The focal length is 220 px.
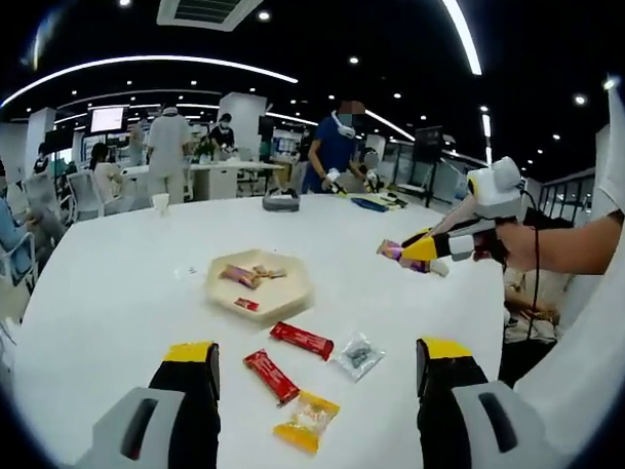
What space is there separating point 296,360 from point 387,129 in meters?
6.513

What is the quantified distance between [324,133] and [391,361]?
1.563 metres

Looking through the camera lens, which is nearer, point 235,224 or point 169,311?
point 169,311

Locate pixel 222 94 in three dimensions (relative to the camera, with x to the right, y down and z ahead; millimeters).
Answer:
(-2491, -3882, 4745)

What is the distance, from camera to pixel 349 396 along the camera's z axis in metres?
0.220

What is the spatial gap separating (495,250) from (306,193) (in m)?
1.530

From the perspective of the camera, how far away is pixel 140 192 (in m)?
1.846

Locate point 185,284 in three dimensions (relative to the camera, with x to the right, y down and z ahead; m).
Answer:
(-0.257, 0.099, 0.377)

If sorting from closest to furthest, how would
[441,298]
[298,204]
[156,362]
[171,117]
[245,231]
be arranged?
[156,362] → [441,298] → [245,231] → [298,204] → [171,117]

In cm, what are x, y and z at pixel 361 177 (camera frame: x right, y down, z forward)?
(39.5, -46.4, 168.3)

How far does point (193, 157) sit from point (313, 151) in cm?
206.5

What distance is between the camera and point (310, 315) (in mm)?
366

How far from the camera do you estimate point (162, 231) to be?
22.74 inches

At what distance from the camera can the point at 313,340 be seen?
295mm

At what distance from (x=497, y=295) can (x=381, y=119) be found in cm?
587.9

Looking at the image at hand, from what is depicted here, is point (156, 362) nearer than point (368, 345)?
Yes

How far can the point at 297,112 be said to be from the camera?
5.588m

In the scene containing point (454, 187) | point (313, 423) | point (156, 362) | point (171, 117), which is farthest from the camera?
point (454, 187)

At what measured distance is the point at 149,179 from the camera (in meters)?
1.707

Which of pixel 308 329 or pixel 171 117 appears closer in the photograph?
pixel 308 329

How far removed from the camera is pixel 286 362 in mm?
263

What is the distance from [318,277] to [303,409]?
32.2 cm

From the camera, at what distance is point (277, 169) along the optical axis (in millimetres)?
3751
